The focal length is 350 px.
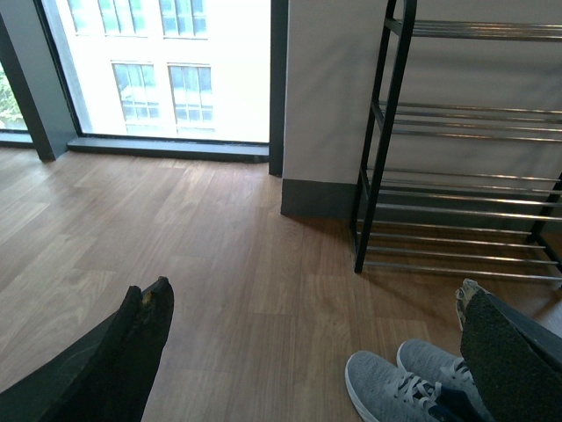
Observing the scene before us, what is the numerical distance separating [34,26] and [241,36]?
71.6 cm

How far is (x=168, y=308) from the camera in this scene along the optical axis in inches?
3.72

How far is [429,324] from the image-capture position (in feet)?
2.255

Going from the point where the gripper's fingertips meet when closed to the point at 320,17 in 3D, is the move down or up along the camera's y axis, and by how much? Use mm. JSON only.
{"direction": "up", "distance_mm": 420}

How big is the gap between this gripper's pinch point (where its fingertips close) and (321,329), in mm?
612

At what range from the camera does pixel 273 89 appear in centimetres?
110.6

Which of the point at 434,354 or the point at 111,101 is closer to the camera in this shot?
the point at 434,354

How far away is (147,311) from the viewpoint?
0.269ft

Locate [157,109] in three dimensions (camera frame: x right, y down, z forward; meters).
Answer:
(-0.506, -0.437, 1.434)

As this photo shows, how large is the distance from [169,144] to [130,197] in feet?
1.277

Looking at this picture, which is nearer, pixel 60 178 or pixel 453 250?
pixel 453 250

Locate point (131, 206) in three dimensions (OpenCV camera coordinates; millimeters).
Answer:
(-447, -30, 1046)

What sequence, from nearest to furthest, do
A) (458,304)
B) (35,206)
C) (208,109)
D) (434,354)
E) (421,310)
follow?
(458,304) → (434,354) → (421,310) → (35,206) → (208,109)

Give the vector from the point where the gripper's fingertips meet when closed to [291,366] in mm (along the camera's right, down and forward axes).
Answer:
(11, 243, 514)

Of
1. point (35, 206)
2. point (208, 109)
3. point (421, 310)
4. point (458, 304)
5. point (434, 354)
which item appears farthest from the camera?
point (208, 109)

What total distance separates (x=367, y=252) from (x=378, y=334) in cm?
23.9

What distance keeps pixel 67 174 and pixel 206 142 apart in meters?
0.518

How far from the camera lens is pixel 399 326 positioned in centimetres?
68.2

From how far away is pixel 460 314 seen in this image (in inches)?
3.79

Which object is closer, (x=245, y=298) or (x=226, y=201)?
(x=245, y=298)

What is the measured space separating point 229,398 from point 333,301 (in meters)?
0.283

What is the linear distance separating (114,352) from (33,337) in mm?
764

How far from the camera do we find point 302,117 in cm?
84.0

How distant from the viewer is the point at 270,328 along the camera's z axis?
0.679 meters

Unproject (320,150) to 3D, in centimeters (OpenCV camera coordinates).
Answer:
(9.9, -16.5, 88.9)

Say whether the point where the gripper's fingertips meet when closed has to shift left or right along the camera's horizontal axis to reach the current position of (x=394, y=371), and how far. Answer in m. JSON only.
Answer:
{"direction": "right", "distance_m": 0.164}

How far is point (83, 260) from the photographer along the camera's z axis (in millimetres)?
837
